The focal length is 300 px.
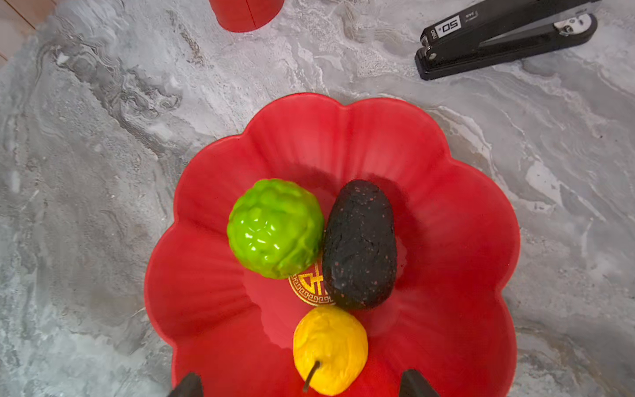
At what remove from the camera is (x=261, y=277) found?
0.25m

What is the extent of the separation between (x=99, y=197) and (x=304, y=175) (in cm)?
22.9

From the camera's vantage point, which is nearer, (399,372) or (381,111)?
(399,372)

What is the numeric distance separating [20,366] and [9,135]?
280 mm

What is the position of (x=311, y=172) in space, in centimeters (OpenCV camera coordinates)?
(-0.7, -2.1, 26.9)

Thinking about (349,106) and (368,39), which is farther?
(368,39)

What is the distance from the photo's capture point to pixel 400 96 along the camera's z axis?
30.0 cm

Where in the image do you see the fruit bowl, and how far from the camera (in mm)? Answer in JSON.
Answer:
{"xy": [466, 234], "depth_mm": 212}

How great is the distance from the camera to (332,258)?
0.643 feet

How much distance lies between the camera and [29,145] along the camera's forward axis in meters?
0.35

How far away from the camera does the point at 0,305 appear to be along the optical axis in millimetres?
279

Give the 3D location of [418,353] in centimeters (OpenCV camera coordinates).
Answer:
(6.8, 9.9, 20.0)

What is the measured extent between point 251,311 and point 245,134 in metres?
0.14

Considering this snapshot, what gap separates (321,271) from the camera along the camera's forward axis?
0.803 feet

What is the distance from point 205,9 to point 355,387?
1.424 ft

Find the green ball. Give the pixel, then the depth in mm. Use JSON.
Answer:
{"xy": [274, 229], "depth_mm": 193}

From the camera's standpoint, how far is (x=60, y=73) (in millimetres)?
393

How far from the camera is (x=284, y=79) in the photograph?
329 millimetres
